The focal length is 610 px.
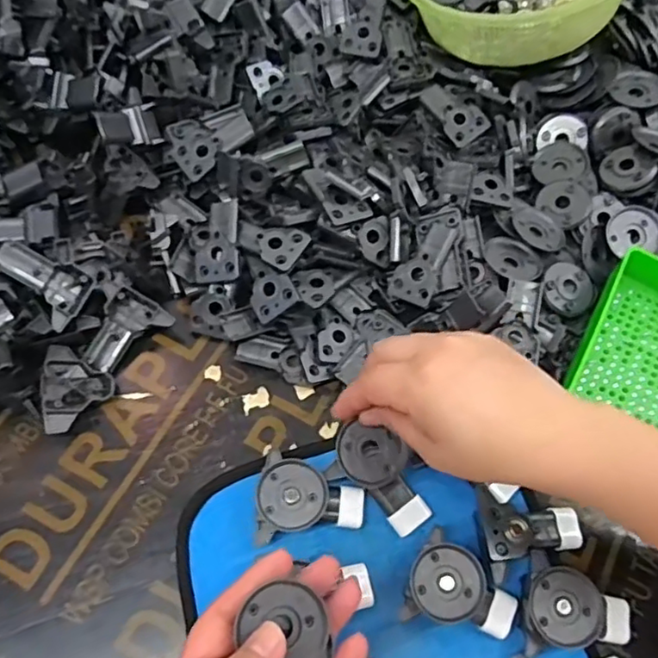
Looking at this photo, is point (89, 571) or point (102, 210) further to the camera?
point (102, 210)

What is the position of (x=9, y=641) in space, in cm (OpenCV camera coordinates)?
(-18.6, 18.3, 35.2)

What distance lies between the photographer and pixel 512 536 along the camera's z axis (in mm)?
360

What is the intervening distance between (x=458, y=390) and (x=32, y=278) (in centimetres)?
29.1

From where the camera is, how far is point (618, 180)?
1.560 feet

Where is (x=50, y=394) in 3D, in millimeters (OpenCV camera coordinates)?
(-183, 44, 405)

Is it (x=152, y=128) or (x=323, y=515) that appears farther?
(x=152, y=128)

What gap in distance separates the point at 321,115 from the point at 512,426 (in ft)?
1.009

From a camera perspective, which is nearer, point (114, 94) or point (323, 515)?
point (323, 515)

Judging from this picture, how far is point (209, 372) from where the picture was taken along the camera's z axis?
0.433m

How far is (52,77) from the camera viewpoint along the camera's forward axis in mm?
475

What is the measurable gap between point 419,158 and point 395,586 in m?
0.314

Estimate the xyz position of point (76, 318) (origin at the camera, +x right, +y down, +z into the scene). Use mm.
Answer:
(-173, -6, 427)

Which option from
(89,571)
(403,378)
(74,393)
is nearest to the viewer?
(403,378)

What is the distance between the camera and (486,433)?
0.960ft

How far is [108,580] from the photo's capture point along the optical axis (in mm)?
367

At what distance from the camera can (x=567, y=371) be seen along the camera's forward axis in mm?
421

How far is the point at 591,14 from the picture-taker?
49.1 centimetres

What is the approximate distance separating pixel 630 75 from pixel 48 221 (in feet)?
1.547

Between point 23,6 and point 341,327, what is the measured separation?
32.4 centimetres

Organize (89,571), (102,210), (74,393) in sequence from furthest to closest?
(102,210)
(74,393)
(89,571)

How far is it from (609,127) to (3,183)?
467 mm

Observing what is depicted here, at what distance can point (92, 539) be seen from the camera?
1.241 feet
